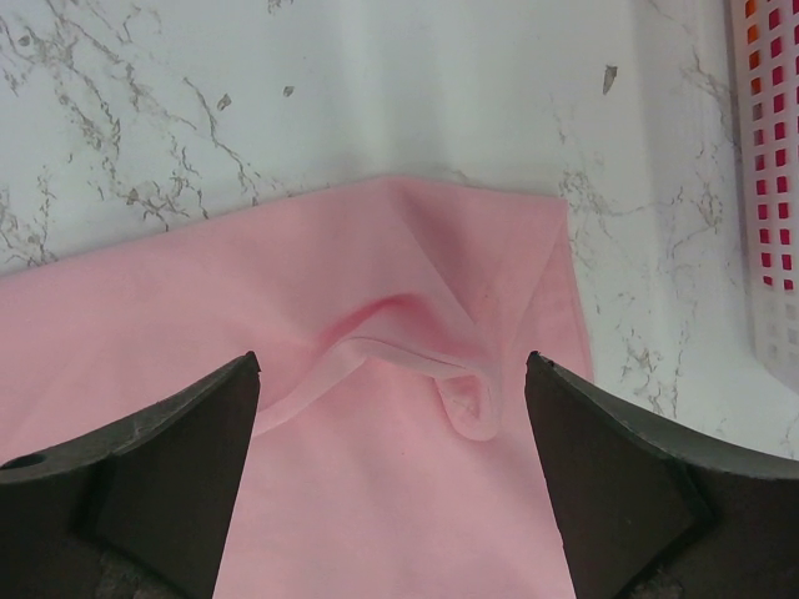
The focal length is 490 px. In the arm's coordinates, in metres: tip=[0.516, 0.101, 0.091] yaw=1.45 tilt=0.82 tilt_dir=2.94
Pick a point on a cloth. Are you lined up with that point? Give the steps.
Cloth: pixel (392, 302)
Where the gripper would land if lowered straight down: (378, 339)
Gap right in the picture ≈ 0.006 m
Gap up in the picture ≈ 0.016 m
Picture right, in the arm's axes = (cos(yaw), sin(yaw)) = (cos(1.45), sin(1.45)) = (0.121, 0.993)
Picture up, in the arm's axes = (-sin(yaw), cos(yaw)) = (-0.993, 0.121)
Move = gap right × picture right + gap up × picture up = 0.006 × (0.121, 0.993) + 0.016 × (-0.993, 0.121) = (-0.015, 0.008) m
New position = tip + move = (0.516, 0.101) + (-0.015, 0.008) = (0.501, 0.109) m
Distance to move = √((-0.015)² + 0.008²) = 0.017 m
Lined up (within 0.02 m)? 0.017 < 0.02, so yes
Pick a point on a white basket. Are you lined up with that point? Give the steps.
White basket: pixel (764, 24)
Where the gripper would land if lowered straight down: (378, 339)
Gap right in the picture ≈ 0.152 m
Gap up in the picture ≈ 0.127 m
Picture right, in the arm's axes = (cos(yaw), sin(yaw)) = (cos(1.45), sin(1.45)) = (0.121, 0.993)
Picture up, in the arm's axes = (-sin(yaw), cos(yaw)) = (-0.993, 0.121)
Move = gap right × picture right + gap up × picture up = 0.152 × (0.121, 0.993) + 0.127 × (-0.993, 0.121) = (-0.108, 0.166) m
New position = tip + move = (0.516, 0.101) + (-0.108, 0.166) = (0.408, 0.267) m
Distance to move = √((-0.108)² + 0.166²) = 0.198 m
Lined up (within 0.02 m)? 0.198 ≥ 0.02, so no
